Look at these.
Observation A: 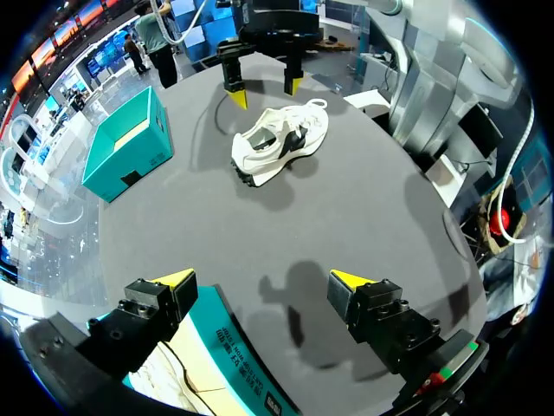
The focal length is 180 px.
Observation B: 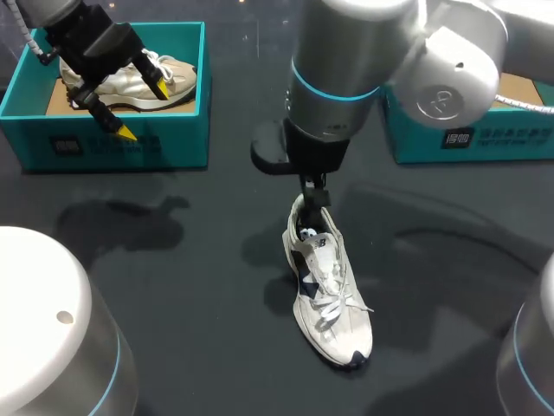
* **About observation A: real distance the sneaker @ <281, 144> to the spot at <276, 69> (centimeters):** 59.5
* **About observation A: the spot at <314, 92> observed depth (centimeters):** 56.0
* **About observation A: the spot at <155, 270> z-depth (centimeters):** 35.3
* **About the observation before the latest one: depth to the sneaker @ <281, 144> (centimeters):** 36.3
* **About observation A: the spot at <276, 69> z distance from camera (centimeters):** 67.2
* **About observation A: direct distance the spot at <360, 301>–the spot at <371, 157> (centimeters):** 44.9
